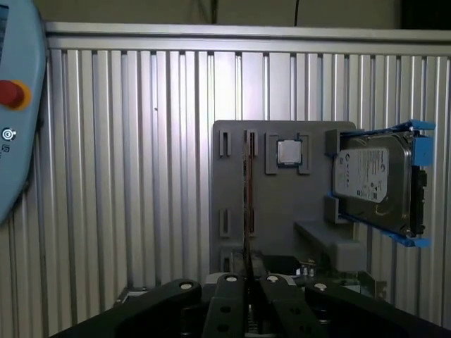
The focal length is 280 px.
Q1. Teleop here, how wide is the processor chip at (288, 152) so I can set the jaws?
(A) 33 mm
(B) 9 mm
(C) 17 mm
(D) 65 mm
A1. A

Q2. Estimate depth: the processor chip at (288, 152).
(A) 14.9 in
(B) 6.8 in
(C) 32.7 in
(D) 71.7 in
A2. A

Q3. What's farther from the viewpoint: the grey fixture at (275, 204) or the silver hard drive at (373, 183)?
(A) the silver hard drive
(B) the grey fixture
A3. B

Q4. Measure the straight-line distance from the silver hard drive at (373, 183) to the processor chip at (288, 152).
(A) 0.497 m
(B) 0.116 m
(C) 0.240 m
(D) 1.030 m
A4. B

